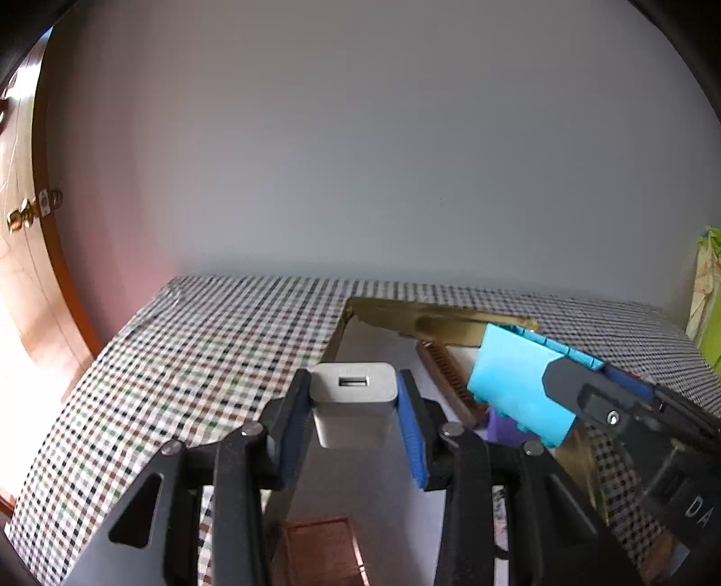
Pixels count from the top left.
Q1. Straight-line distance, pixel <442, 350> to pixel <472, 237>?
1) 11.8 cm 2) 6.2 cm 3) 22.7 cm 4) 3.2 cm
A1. 3

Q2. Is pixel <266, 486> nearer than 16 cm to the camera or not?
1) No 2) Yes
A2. 2

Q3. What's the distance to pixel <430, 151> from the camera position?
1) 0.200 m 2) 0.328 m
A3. 2

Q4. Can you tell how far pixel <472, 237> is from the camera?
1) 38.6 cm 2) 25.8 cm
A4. 1

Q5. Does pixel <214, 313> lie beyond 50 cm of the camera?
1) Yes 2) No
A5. 2

